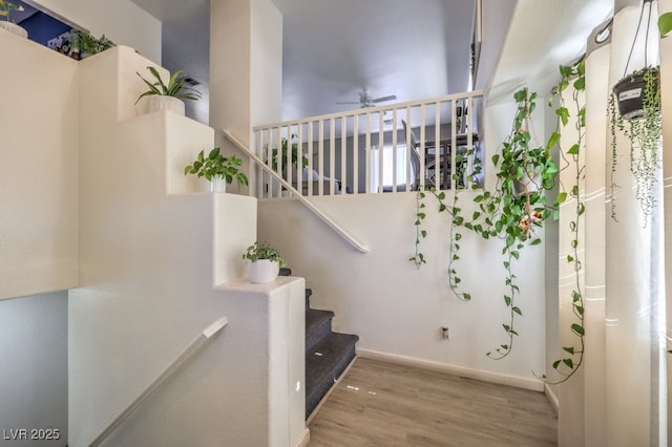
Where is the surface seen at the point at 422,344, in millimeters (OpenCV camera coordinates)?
(720, 1008, 2357)

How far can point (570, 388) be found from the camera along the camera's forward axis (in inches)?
53.9

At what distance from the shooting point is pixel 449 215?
229cm

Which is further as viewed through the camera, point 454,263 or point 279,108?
point 279,108

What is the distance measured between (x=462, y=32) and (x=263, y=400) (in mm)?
4650

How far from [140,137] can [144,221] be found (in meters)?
0.50

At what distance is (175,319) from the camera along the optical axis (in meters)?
1.59

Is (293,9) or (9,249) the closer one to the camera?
(9,249)

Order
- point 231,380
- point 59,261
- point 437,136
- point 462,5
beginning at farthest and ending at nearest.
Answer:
point 462,5, point 437,136, point 59,261, point 231,380

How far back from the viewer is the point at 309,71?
4.68 meters

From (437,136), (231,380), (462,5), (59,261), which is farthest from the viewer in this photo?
(462,5)

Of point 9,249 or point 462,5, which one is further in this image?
point 462,5

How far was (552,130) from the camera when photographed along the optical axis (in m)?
1.93

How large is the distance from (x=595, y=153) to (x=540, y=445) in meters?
1.58

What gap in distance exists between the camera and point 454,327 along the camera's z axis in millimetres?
2266

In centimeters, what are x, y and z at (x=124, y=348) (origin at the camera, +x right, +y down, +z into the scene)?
(-131, 78, 176)

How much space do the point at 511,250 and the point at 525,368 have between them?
0.88 m

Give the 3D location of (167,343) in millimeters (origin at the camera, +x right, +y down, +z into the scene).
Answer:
(-959, 684, 1614)

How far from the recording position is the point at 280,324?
1.41 m

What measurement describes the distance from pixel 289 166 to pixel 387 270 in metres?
1.37

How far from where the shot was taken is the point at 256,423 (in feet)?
4.47

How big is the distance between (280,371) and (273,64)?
11.1 feet

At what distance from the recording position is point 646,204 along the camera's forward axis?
37.1 inches
